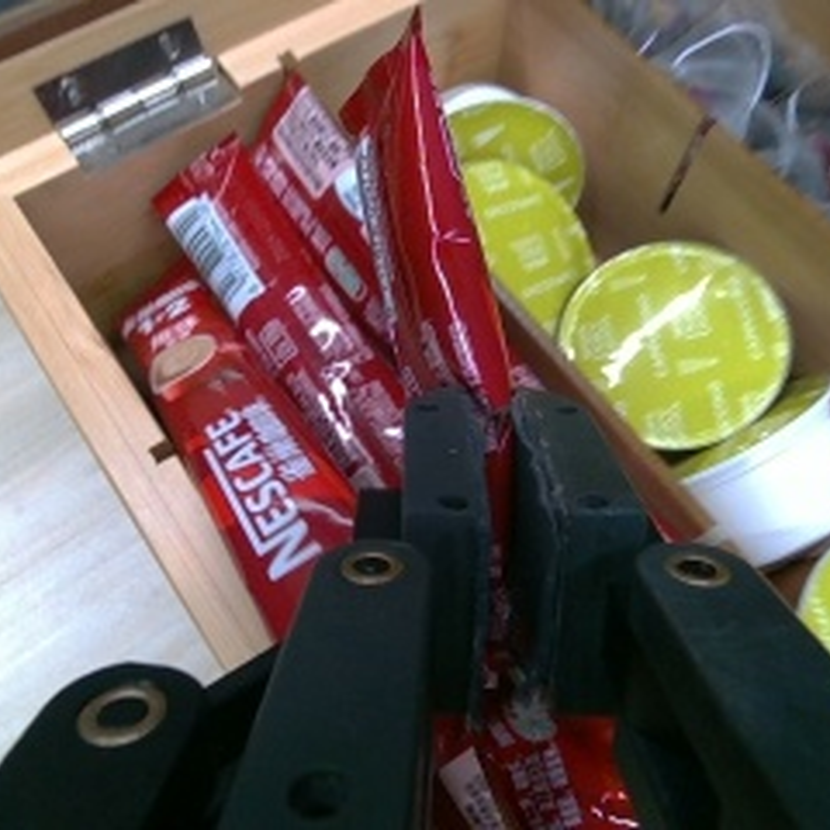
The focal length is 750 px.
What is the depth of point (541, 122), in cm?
19.9
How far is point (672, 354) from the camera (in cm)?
18.0
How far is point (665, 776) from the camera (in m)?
0.071
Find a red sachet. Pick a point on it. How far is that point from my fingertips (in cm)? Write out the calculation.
Where the fingertips would meet: at (489, 465), depth ≈ 11.4 cm
Red sachet: at (233, 233), depth ≈ 16.5 cm
Forward = object depth - fingertip depth = 16.5 - 11.4 = 5.1 cm
Right of the fingertips ≈ -5.2 cm
Down from the fingertips ≈ -4.7 cm
Distance = √(forward² + right² + down²) = √(5.1² + (-5.2)² + (-4.7)²) = 8.7 cm
